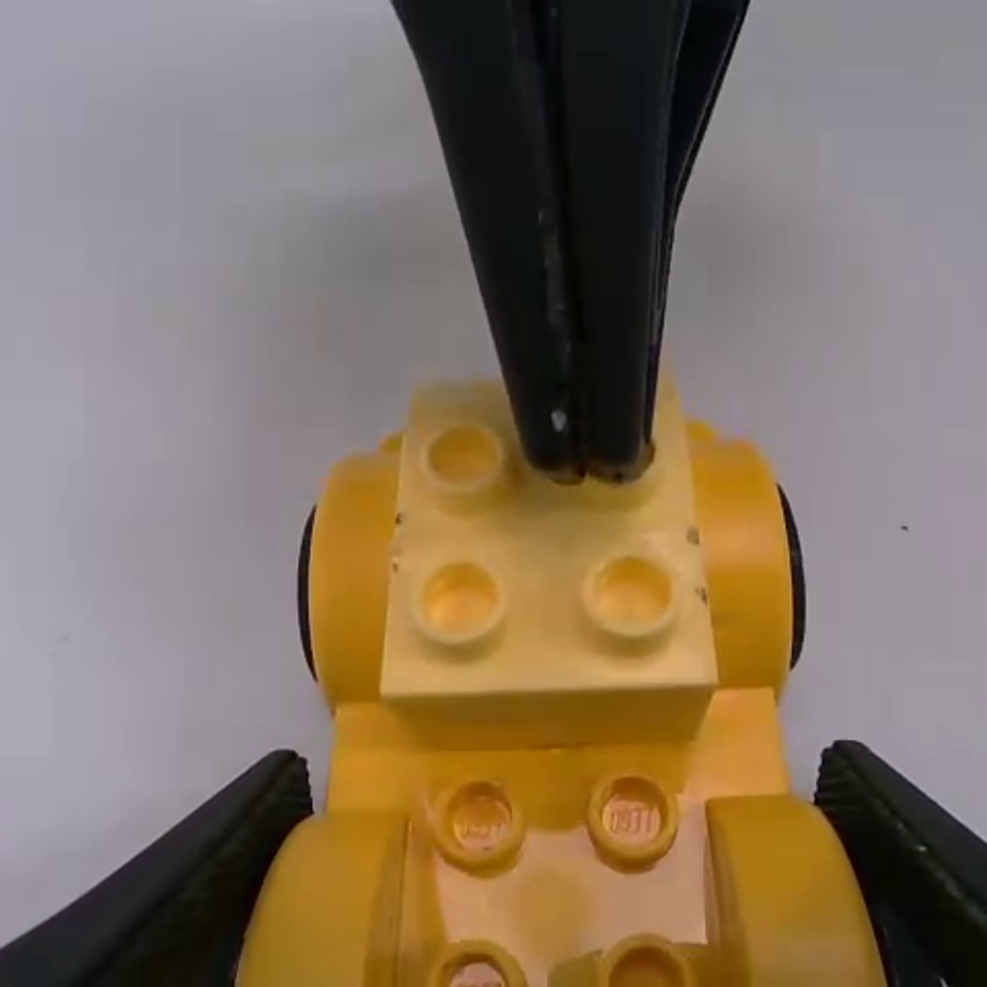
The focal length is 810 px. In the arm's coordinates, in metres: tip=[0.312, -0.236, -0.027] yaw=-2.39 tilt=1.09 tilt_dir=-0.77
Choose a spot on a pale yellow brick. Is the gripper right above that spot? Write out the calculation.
Pale yellow brick: at (556, 634)
Going straight down, the gripper lands at: (564, 792)
Gap right in the picture ≈ 0.002 m
Gap up in the picture ≈ 0.006 m
Picture right, in the arm's axes = (cos(yaw), sin(yaw)) = (cos(-2.39), sin(-2.39)) = (-0.731, -0.683)
Picture up, in the arm's axes = (-sin(yaw), cos(yaw)) = (0.683, -0.731)
Move = gap right · picture right + gap up · picture up = 0.002 · (-0.731, -0.683) + 0.006 · (0.683, -0.731) = (0.003, -0.006) m
Goal = tip + move = (0.312, -0.236) + (0.003, -0.006) = (0.315, -0.242) m
Distance to move = √(0.003² + (-0.006)²) = 0.007 m
Lined up (within 0.02 m)? 0.007 < 0.02, so yes
